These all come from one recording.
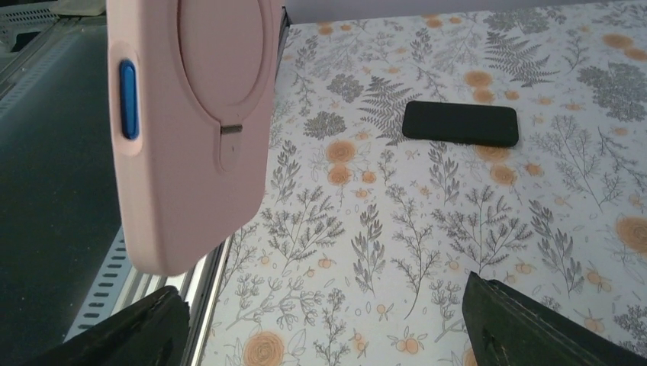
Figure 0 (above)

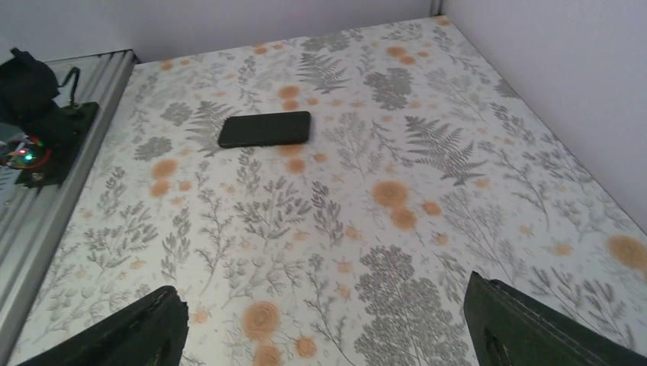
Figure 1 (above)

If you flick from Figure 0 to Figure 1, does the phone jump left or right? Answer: Left.
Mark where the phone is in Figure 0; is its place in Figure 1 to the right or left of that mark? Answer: Left.
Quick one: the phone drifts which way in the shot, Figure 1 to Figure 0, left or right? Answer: Right.
